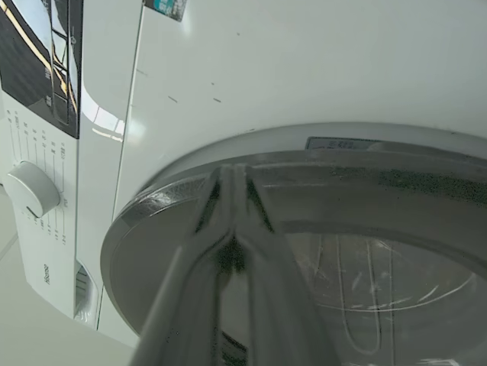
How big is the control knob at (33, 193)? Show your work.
Physical span ≈ 5.4 cm
Edge pixels: (14, 167), (47, 212)
Span in the image = √((47 - 14)² + (212 - 167)²) = 56 px
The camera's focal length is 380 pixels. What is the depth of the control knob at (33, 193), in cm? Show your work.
Distance from the camera = focal length × physical span / span in the image = 380 × 5.4 / 56 = 36.6 cm
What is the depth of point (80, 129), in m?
0.309
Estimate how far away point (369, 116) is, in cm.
23.4
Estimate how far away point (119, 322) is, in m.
0.501
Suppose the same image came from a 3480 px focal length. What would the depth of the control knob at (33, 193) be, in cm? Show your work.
Distance from the camera = focal length × physical span / span in the image = 3480 × 5.4 / 56 = 335.6 cm
